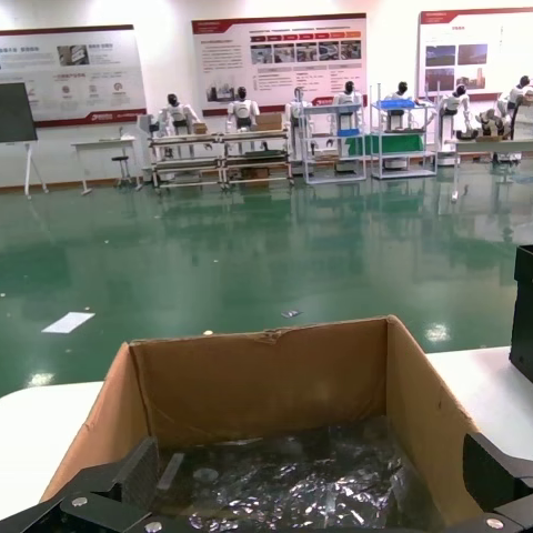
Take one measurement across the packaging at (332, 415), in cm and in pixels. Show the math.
Real size ≈ 25.6 cm
Endpoints: (96, 400), (473, 424)
Size in the image = √((473 − 96)² + (424 − 400)²) = 378 px
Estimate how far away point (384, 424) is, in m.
0.415
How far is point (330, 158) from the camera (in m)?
6.249
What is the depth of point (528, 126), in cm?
428.8
